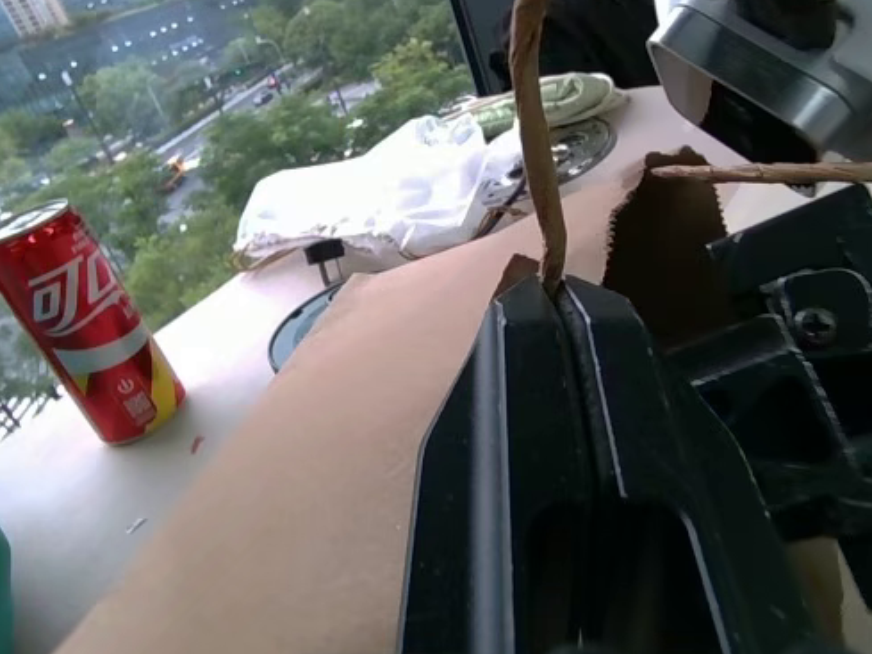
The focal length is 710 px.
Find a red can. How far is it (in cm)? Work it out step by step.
Position in the image: (79, 321)
Edges: (14, 218), (160, 427)
Span in the image = √((160 − 14)² + (427 − 218)²) = 255 px
Physical span ≈ 15.3 cm
Depth = focal length × physical span / span in the image = 710 × 15.3 / 255 = 42.6 cm
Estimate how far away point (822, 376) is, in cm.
11.0
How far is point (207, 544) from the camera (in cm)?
14.8
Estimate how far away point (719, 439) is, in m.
0.067
